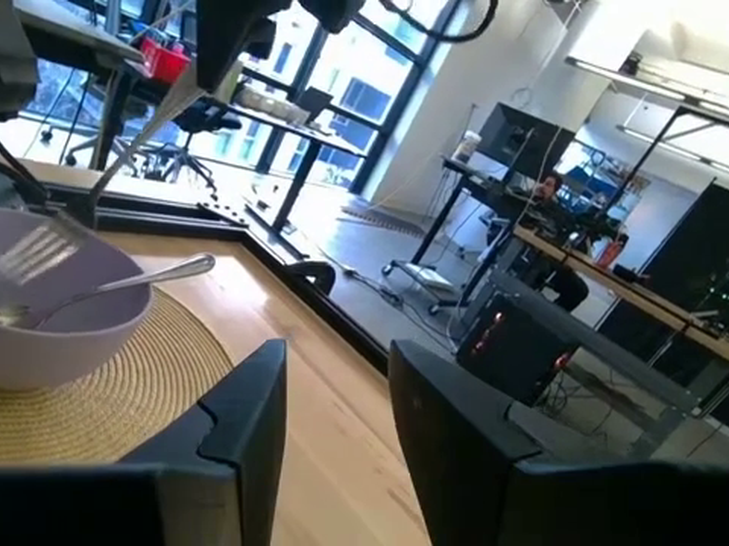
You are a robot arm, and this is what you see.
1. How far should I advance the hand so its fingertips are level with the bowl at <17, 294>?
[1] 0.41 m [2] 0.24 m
[2]
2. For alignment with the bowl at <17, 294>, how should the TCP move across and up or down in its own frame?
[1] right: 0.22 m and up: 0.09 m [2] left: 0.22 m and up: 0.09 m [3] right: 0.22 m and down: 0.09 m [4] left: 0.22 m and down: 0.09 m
[4]
